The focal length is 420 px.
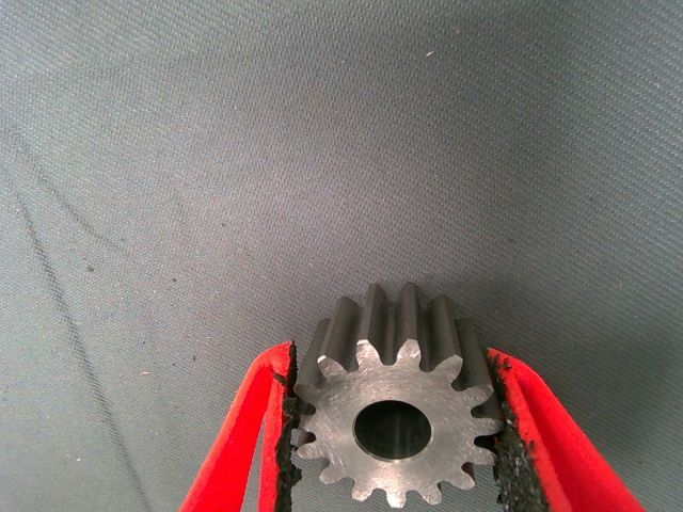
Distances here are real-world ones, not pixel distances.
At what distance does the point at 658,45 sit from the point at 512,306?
5.7cm

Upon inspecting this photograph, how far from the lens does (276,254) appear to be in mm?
100

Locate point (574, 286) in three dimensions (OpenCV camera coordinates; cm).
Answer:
(5.1, 0.6, 9.3)

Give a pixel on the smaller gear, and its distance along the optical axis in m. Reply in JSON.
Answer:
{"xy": [395, 428], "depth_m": 0.085}

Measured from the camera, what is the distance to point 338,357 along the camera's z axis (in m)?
0.077

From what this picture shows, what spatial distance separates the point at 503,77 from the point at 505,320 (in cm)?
5.4

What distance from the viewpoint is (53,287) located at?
4.52 inches

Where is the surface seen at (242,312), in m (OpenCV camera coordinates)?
(-0.027, 0.013, 0.108)

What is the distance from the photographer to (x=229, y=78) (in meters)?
0.086

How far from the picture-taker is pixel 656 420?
0.336ft

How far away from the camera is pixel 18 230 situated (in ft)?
0.357

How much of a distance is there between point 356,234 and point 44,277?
8.8 centimetres

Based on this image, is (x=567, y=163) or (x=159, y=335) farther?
(x=159, y=335)

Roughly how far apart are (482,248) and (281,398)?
0.176 feet

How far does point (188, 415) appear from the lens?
125 millimetres

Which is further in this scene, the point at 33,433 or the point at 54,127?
the point at 33,433

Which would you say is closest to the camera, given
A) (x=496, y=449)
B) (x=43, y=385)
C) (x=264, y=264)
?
(x=496, y=449)

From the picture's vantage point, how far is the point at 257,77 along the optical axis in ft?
0.281
